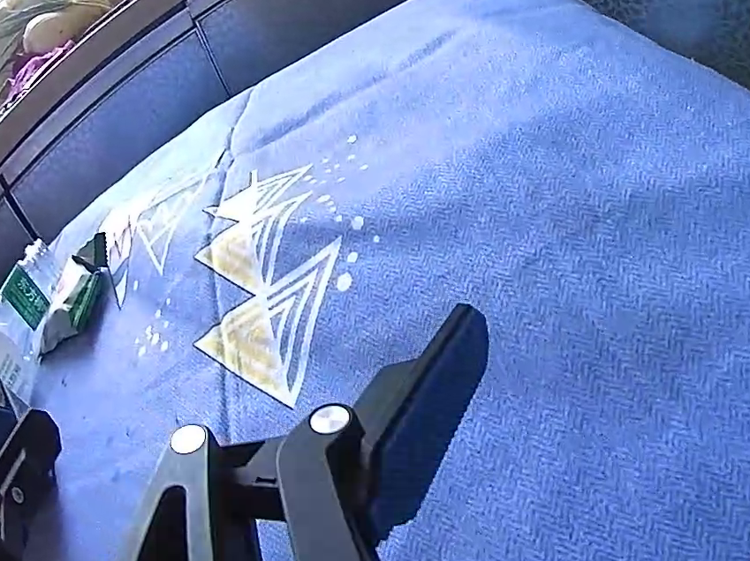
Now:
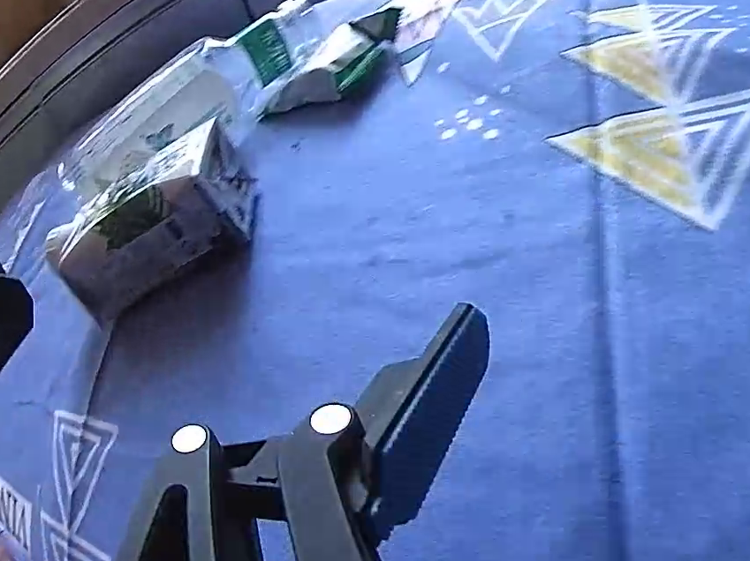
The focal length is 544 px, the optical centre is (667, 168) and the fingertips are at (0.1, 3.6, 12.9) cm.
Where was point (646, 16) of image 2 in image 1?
[254, 197]
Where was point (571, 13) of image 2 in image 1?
[205, 210]
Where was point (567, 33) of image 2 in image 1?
[198, 234]
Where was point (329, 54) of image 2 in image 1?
[64, 291]
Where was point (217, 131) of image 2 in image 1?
[2, 387]
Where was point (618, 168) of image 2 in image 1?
[234, 361]
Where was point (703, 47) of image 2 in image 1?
[278, 225]
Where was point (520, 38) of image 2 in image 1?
[172, 247]
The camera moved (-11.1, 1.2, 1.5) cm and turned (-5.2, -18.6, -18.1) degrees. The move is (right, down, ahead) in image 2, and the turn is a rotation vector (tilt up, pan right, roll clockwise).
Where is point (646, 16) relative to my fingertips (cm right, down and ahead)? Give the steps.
Match in image 1: (254, 197)
Lens distortion: too large to triangulate
Estimated depth ~ 25.3 cm
Right of the camera ~ -1.0 cm
Down from the camera ~ -7.3 cm
Offset = (right, down, depth) - fingertips = (-1.0, -7.3, 25.3) - (0.1, 3.6, 12.9) = (-1.1, -10.9, 12.4) cm
Between the fingers? no
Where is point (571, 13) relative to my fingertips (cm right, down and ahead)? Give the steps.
Match in image 1: (205, 210)
Lens distortion: too large to triangulate
Estimated depth ~ 26.2 cm
Right of the camera ~ -4.8 cm
Down from the camera ~ -7.8 cm
Offset = (right, down, depth) - fingertips = (-4.8, -7.8, 26.2) - (0.1, 3.6, 12.9) = (-4.9, -11.4, 13.3) cm
Between the fingers? no
